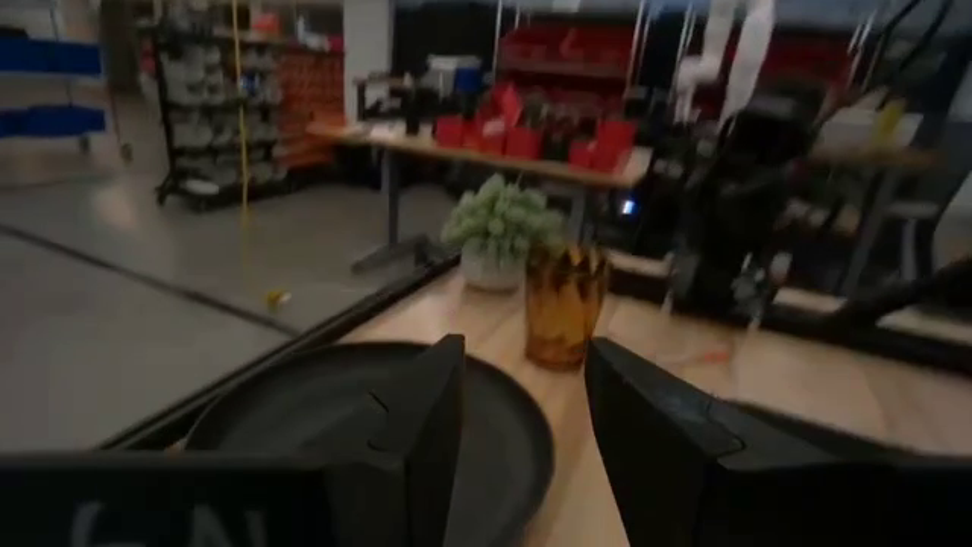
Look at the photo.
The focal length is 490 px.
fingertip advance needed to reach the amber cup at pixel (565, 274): 13.4 inches
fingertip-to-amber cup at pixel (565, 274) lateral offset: Right by 2.4 inches
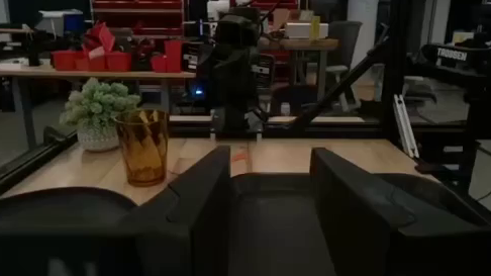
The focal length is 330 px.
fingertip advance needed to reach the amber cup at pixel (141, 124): 14.8 inches
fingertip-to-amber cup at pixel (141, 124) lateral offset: Left by 7.0 inches
